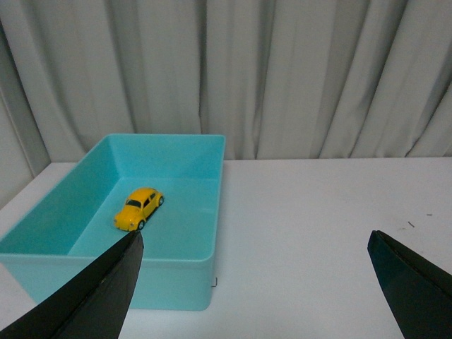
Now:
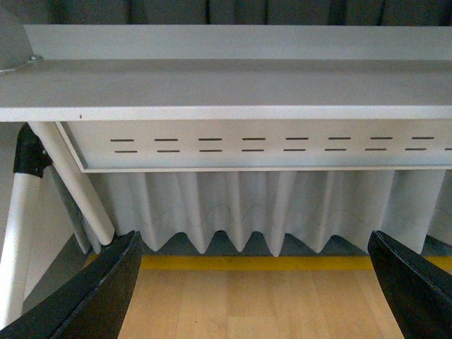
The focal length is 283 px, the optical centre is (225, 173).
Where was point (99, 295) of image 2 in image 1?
on the gripper
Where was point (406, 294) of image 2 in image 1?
on the gripper
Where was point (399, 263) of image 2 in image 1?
on the gripper
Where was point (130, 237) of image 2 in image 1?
on the gripper
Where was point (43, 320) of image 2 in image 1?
on the gripper
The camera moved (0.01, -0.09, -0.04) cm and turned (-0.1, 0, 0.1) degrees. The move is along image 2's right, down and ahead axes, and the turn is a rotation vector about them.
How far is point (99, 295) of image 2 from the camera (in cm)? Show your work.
Same point in image 1: it moves with the camera, so can't triangulate
Depth by eye ≈ 7.2 cm
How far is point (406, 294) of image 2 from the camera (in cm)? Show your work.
Same point in image 1: it moves with the camera, so can't triangulate
Depth by eye ≈ 8.1 cm
